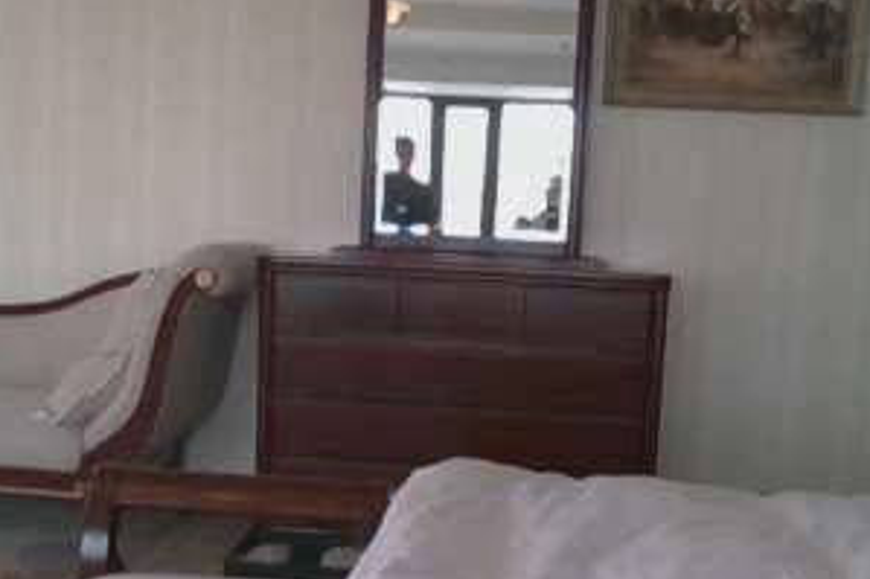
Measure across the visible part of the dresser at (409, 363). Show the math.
Actual size ≈ 111.9 cm
Opposite edges: (263, 363), (661, 363)
Apparent size = 661 − 263 = 398 px
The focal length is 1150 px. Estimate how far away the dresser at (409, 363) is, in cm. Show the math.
Depth = focal length × actual size ÷ apparent size = 1150 × 111.9 ÷ 398 = 323.3 cm
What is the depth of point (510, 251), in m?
3.616
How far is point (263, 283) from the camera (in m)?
3.219
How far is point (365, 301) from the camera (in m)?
3.216
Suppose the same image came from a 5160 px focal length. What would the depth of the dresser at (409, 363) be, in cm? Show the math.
Depth = focal length × actual size ÷ apparent size = 5160 × 111.9 ÷ 398 = 1450.8 cm
